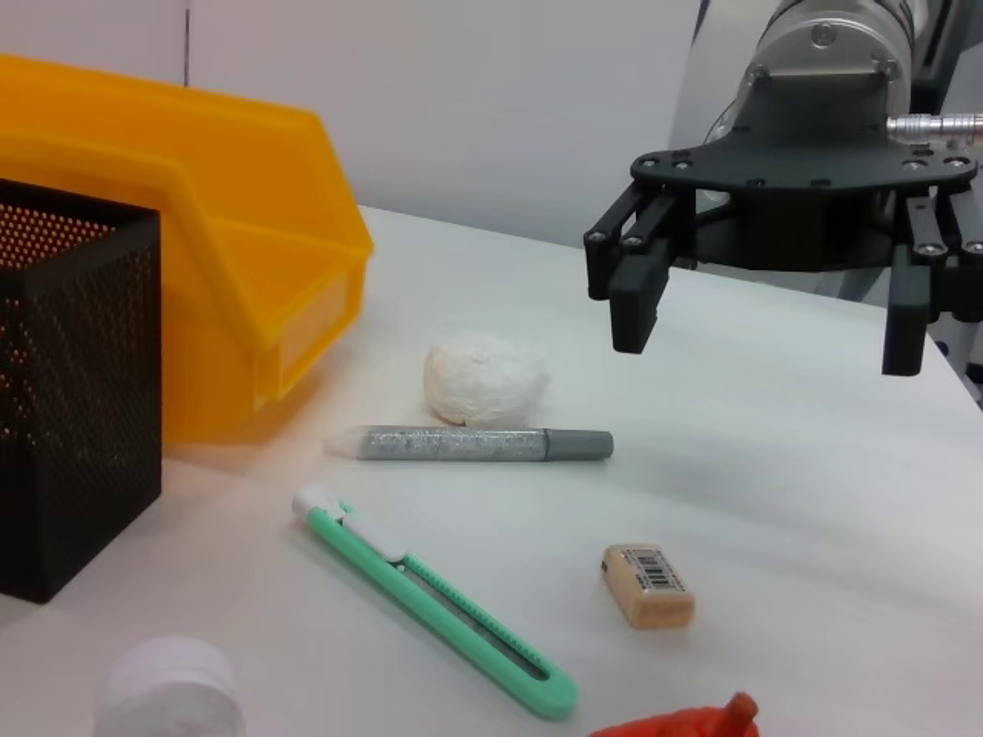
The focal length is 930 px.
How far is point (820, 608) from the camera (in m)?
0.35
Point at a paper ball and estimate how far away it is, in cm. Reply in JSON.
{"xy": [484, 380], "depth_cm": 44.9}
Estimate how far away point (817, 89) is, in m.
0.31
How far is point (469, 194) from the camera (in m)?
0.80
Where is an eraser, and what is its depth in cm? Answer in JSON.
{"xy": [648, 584], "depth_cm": 32.9}
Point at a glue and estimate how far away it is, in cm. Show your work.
Position in the image: (478, 442)
Edge pixels: (329, 443), (613, 443)
Size in the image = 613 - 329 = 284 px
Actual size ~ 12.8 cm
Distance = focal length * actual size / size in the image = 930 * 12.8 / 284 = 41.9 cm
